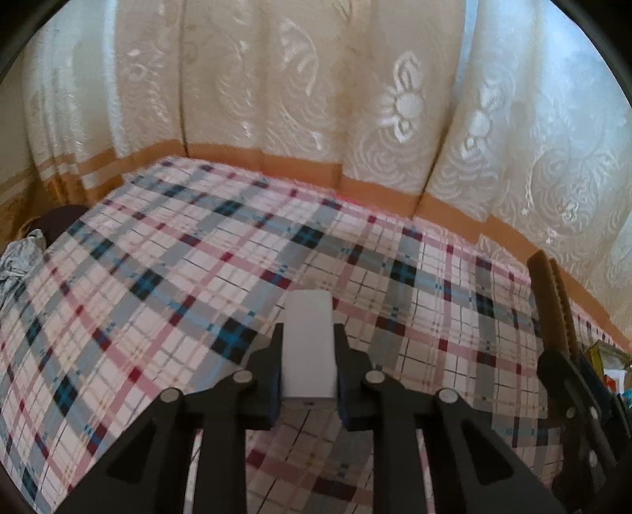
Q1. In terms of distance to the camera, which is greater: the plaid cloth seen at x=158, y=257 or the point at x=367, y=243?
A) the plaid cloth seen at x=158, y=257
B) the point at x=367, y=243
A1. B

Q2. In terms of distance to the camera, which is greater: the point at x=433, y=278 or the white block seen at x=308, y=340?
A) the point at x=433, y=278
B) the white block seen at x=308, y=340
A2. A

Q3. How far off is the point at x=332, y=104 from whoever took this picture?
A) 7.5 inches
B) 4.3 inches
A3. A

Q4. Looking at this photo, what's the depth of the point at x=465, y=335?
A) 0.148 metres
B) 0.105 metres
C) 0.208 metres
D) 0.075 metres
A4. A

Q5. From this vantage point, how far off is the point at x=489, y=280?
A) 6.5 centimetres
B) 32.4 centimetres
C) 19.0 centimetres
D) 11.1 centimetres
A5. C

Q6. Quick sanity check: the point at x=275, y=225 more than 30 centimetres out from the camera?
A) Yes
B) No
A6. B

